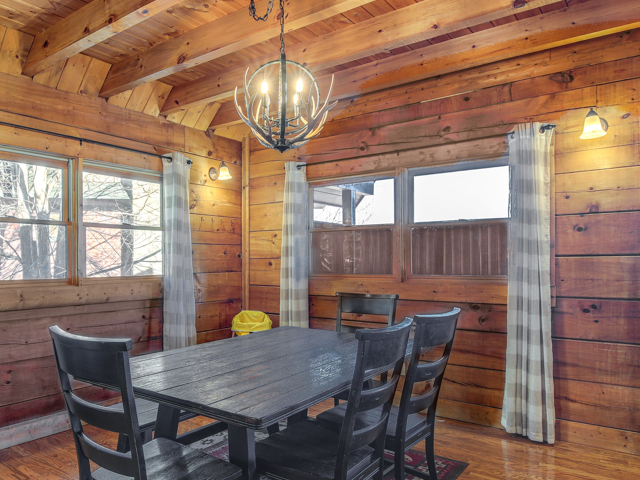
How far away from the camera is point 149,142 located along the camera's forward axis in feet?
12.9

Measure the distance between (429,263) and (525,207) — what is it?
786mm

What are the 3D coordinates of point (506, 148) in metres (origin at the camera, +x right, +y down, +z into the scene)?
(1.25, -0.62, 3.77)

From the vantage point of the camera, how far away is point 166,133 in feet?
13.5

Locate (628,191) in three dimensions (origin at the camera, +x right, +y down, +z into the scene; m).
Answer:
(1.85, -0.28, 3.45)

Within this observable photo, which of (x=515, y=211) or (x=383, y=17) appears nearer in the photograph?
(x=383, y=17)

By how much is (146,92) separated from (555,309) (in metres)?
3.41

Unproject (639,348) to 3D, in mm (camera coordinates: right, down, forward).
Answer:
(1904, 686, 3374)

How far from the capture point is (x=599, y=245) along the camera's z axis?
350 cm

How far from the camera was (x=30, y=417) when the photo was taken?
2.89m

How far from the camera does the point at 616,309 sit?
135 inches

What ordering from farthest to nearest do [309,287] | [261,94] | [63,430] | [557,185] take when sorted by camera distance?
[309,287], [557,185], [63,430], [261,94]

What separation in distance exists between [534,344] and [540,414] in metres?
0.46

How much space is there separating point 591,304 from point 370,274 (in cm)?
150

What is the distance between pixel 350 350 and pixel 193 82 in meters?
2.61

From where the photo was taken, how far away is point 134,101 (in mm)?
3778

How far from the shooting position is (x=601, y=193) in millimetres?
3518

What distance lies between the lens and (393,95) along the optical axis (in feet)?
13.7

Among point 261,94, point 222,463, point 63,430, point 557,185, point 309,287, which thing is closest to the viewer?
point 222,463

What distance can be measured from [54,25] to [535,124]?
3.18 meters

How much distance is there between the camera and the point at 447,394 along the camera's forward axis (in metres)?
3.86

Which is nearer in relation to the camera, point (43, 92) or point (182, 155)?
point (43, 92)

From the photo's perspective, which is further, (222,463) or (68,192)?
(68,192)
